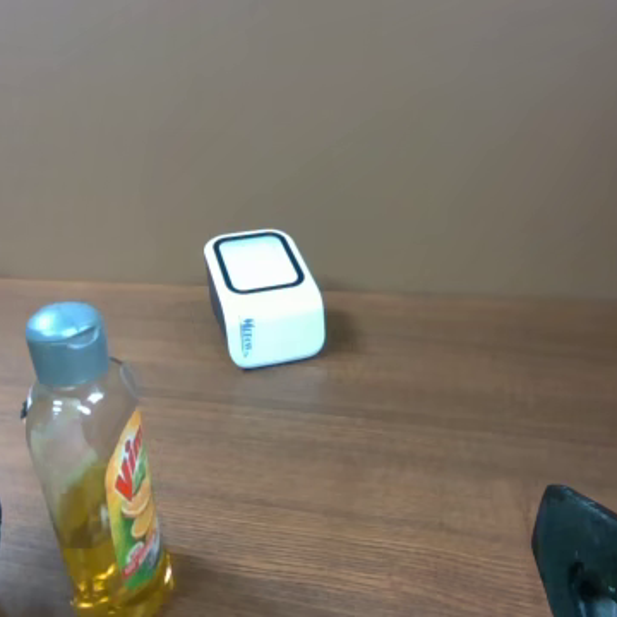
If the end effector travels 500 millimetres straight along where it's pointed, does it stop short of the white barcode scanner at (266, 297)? no
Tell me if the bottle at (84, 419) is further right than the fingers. no
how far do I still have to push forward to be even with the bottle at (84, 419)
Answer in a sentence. Measured along the approach axis, the fingertips are short of the bottle at (84, 419) by 115 millimetres.
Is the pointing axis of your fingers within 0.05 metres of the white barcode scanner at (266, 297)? no
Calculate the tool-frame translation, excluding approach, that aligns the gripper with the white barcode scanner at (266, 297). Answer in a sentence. To center the white barcode scanner at (266, 297) on the tool axis, the gripper moves 3 millimetres to the left and 122 millimetres down.
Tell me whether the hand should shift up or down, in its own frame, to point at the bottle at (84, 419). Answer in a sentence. For pointing at the bottle at (84, 419), the required vertical shift in the tool frame is down.
